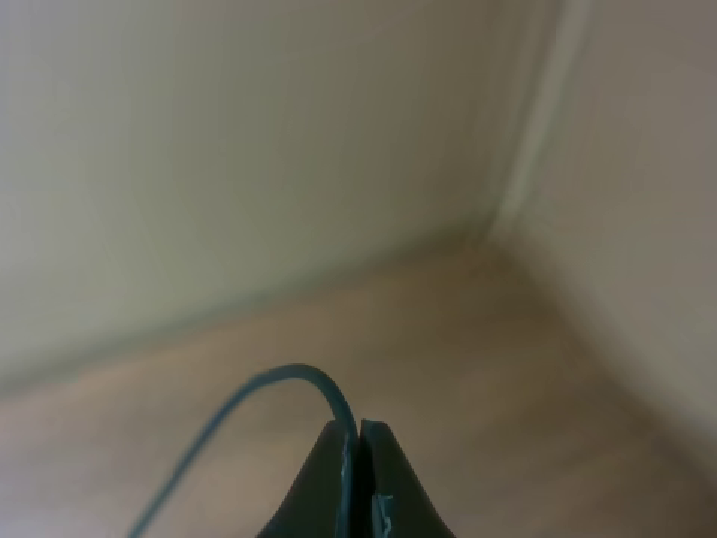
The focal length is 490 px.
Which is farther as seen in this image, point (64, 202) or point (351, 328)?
point (351, 328)

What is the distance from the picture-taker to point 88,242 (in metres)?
0.37

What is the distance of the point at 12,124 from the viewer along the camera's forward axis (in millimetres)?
293

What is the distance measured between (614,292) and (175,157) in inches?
15.34

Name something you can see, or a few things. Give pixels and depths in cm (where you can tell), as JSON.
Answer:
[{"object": "pale wall", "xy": [187, 150], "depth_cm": 35.3}, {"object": "cable", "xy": [262, 380]}]

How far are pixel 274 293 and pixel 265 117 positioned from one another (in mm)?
188

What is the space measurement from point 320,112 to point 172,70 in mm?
111

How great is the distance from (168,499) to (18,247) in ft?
0.72

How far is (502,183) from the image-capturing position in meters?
0.52

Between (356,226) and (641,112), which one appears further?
(356,226)

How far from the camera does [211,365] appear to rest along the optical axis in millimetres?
438

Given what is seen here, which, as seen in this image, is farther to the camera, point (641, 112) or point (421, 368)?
point (421, 368)

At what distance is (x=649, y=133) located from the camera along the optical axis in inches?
14.36

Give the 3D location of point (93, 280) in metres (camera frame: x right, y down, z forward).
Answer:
(-0.221, 0.009, 0.402)

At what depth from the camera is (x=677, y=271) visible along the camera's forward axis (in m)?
0.38

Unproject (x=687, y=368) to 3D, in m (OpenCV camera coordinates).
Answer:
(0.269, 0.081, 0.391)

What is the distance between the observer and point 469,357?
43.8cm

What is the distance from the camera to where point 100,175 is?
0.34m
